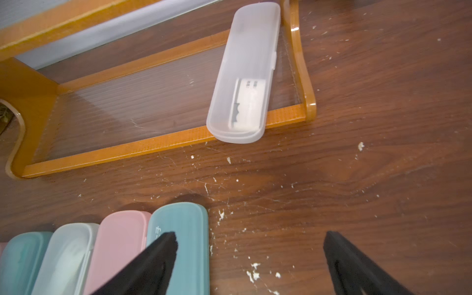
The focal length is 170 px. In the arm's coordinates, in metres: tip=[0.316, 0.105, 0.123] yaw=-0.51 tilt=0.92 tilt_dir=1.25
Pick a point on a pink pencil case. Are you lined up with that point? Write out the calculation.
Pink pencil case: pixel (120, 243)
Going straight down, the gripper lands at: (265, 236)
Error right in the image ≈ -0.182 m
Error up in the image ≈ -0.009 m
Image right, in the arm's axes = (cos(yaw), sin(yaw)) = (cos(-0.51), sin(-0.51)) = (0.873, -0.488)
Image up, in the arm's axes = (-sin(yaw), cos(yaw)) = (0.488, 0.873)
Move = error right × image right + error up × image up = -0.182 × (0.873, -0.488) + (-0.009) × (0.488, 0.873) = (-0.163, 0.081) m
Goal = tip + move = (0.316, 0.105) + (-0.163, 0.081) = (0.153, 0.186) m
Length of the move = √((-0.163)² + 0.081²) = 0.182 m
Lined up (within 0.02 m)? 0.182 ≥ 0.02, so no
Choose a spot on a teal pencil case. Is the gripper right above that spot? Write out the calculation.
Teal pencil case: pixel (182, 218)
Going straight down, the gripper lands at: (265, 236)
Error right in the image ≈ -0.097 m
Error up in the image ≈ 0.017 m
Image right, in the arm's axes = (cos(yaw), sin(yaw)) = (cos(-0.51), sin(-0.51)) = (0.873, -0.488)
Image up, in the arm's axes = (-sin(yaw), cos(yaw)) = (0.488, 0.873)
Move = error right × image right + error up × image up = -0.097 × (0.873, -0.488) + 0.017 × (0.488, 0.873) = (-0.076, 0.062) m
Goal = tip + move = (0.316, 0.105) + (-0.076, 0.062) = (0.240, 0.167) m
Length of the move = √((-0.076)² + 0.062²) = 0.098 m
Lined up (within 0.02 m)? 0.098 ≥ 0.02, so no
